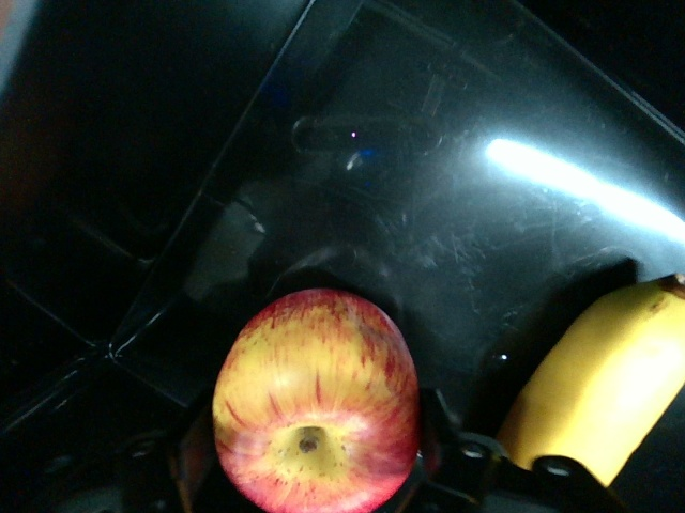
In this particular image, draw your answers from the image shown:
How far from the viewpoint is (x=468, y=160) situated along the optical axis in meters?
0.158

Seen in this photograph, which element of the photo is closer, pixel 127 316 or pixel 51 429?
pixel 51 429

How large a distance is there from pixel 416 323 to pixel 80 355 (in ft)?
0.478

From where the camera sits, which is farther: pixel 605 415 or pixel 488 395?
pixel 488 395

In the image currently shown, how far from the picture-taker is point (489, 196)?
0.162 m

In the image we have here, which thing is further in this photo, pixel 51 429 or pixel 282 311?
pixel 51 429

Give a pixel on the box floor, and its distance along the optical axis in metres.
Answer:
(450, 246), 0.168 metres

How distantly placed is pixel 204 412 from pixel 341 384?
0.050m

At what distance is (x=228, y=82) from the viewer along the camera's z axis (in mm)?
132

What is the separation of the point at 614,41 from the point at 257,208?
0.449 feet

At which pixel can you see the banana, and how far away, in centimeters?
(610, 397), 14.4 centimeters

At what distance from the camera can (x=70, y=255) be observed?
0.377 ft

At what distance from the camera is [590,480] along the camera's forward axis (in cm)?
9.8

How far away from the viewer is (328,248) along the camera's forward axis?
0.564 ft

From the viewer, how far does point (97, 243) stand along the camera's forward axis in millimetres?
124

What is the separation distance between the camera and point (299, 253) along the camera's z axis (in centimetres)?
17.3

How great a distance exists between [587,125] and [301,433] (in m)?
0.148

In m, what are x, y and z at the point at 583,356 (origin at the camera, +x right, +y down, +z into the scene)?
(0.088, 0.035, 0.151)

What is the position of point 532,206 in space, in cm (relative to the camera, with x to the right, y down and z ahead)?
(7.3, -2.1, 16.2)
